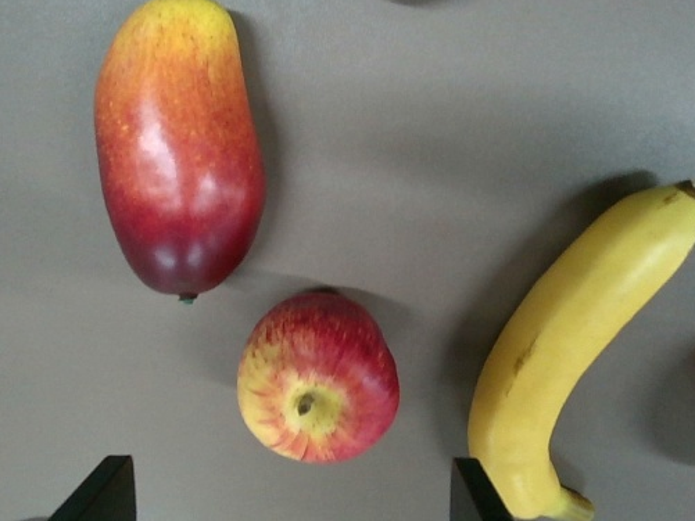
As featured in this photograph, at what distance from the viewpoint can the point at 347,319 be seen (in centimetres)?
23.1

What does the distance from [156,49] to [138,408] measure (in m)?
0.200

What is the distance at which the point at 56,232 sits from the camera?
0.881ft

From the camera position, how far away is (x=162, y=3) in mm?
198

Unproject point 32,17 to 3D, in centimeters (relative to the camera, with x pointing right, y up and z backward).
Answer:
(-14.0, 10.8, -23.7)

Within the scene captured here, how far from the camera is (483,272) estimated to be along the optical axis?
0.269 m

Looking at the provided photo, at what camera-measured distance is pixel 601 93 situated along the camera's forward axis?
0.792ft

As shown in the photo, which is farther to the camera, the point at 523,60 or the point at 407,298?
the point at 407,298

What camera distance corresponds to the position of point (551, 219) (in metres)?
0.260

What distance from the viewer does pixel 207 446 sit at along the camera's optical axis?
12.08 inches

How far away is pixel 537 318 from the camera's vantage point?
0.242 meters

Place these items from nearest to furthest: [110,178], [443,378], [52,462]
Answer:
[110,178]
[443,378]
[52,462]

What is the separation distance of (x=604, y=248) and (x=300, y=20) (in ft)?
0.533

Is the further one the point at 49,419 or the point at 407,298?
the point at 49,419

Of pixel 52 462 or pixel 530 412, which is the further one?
pixel 52 462

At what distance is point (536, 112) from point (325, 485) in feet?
0.762

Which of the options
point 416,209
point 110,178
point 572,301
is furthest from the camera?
point 416,209

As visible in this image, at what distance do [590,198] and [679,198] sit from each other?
3.7 cm

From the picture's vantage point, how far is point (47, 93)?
247 millimetres

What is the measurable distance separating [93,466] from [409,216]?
0.790ft

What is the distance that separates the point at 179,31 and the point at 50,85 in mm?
92

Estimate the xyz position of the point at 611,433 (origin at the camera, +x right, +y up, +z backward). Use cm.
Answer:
(14.4, -9.5, -29.5)

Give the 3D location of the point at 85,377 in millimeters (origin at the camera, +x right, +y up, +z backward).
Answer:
(-148, -66, -295)
